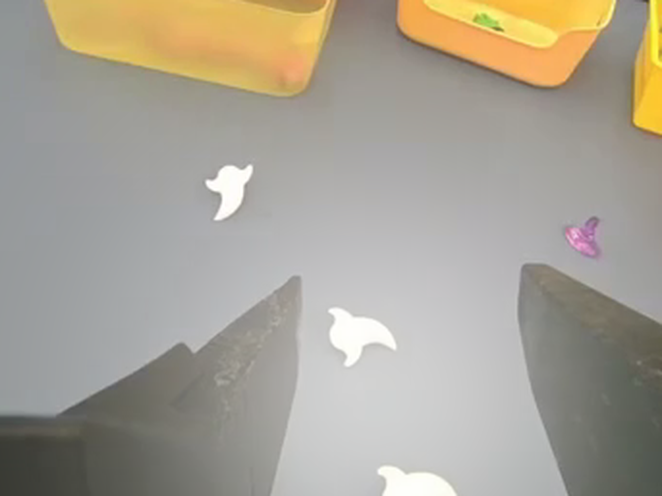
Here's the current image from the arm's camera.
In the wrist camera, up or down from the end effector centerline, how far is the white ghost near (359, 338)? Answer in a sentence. The end-effector-frame vertical offset from the gripper line to the white ghost near (359, 338) comes out to 0.104 meters down.
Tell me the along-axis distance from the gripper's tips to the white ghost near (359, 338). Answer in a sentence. The gripper's remaining advance to be level with the white ghost near (359, 338) is 0.145 meters.
